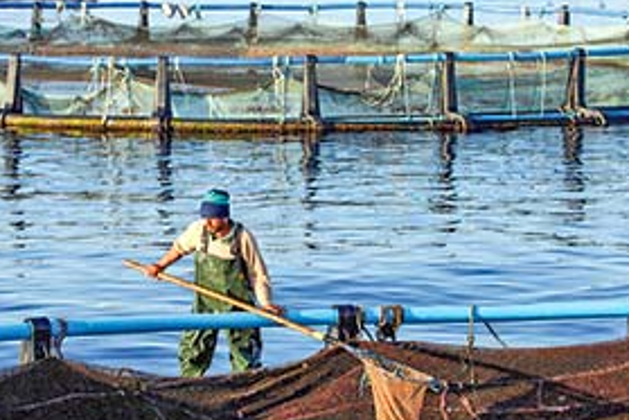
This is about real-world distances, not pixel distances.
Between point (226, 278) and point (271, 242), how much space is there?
1150cm

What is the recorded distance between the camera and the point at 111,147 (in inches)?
1345

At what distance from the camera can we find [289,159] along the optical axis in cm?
3316

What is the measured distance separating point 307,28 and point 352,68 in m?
4.48

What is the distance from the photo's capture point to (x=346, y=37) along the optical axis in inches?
1643

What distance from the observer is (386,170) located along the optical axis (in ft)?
107

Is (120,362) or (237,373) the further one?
(120,362)

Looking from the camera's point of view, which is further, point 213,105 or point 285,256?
point 213,105

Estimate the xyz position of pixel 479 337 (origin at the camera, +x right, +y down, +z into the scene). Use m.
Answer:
(1.63, 1.26, 21.02)

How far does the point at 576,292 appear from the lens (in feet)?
77.5

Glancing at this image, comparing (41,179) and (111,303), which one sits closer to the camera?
(111,303)

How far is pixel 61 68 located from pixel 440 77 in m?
8.56

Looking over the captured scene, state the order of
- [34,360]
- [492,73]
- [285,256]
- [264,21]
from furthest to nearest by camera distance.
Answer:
[264,21] > [492,73] > [285,256] > [34,360]

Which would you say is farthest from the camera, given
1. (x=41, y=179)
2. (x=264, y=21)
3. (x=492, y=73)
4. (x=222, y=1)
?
(x=222, y=1)

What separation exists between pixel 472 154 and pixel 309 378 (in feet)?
66.3

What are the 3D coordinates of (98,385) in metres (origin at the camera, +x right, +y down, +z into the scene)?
(-1.40, 1.13, 13.57)

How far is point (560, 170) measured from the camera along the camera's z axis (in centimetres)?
3263

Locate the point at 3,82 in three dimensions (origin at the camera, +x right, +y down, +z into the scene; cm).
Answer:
(-522, -214, 3515)

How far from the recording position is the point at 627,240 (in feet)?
89.1

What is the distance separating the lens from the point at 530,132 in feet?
119

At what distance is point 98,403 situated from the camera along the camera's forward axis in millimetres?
13604

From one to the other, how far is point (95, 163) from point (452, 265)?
30.0ft

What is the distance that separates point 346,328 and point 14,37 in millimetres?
28275
